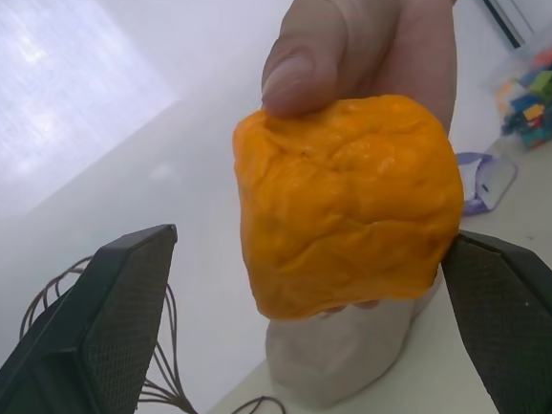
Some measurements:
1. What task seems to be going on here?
Passing an object between a hand and a gripper
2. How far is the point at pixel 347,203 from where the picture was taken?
Approximately 84 mm
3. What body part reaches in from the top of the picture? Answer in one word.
Hand
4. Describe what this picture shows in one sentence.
A person's hand holds a soft-looking, wrinkled orange lump between two dark gripper fingers, with a pale surface, thin wires and some colourful small pieces in the background.
